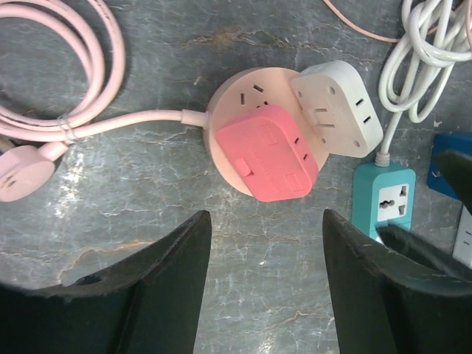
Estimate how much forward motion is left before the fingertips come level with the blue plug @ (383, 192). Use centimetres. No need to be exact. ~9 cm
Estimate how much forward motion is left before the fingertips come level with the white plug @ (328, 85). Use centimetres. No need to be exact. ~9 cm
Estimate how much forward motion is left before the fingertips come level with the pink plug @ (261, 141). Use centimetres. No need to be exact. ~6 cm
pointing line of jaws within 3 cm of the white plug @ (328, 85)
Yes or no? no
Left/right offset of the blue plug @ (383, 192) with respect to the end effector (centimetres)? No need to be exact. 11 cm right
